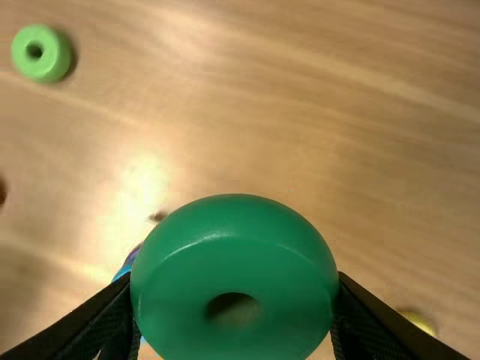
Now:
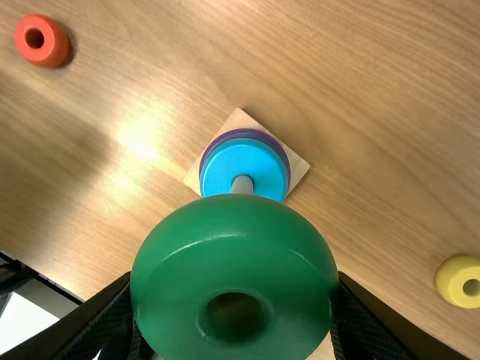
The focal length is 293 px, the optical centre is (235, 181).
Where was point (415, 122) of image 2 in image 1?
[316, 195]
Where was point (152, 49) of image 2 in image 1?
[70, 178]
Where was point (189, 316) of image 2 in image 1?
moved
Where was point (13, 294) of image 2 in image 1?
out of view
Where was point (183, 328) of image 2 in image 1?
moved
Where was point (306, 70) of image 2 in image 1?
[204, 169]
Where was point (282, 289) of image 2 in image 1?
moved
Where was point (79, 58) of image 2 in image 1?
[10, 197]
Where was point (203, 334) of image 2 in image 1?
moved
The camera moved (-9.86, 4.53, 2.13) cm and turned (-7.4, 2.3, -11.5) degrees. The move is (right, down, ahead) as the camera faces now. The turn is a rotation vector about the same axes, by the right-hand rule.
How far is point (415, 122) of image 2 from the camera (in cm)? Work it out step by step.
In image 1: (316, 195)
Lens distortion: small
Without the rotation = (316, 195) rotated by (7.4, -2.3, 11.5) degrees = (303, 172)
Disparity in x = 303 − 415 = -112 px
Pixels from centre = 303 − 235 = 68 px
Depth = (focal length × move right − pixels from centre × move ahead) / disparity = (293 × (-9.86) − 68 × 2.13) / (-112) = (-2888.98 − 144.84) / (-112) = -3033.82 / (-112) = 27.1 cm
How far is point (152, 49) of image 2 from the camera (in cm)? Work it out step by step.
In image 1: (70, 178)
Lens distortion: small
Without the rotation = (70, 178) rotated by (7.4, -2.3, 11.5) degrees = (59, 104)
Disparity in x = 59 − 152 = -93 px
Pixels from centre = 59 − 235 = -176 px
Depth = (focal length × move right − pixels from centre × move ahead) / disparity = (293 × (-9.86) − (-176) × 2.13) / (-93) = (-2888.98 − (-374.88)) / (-93) = -2514.1 / (-93) = 27.0 cm
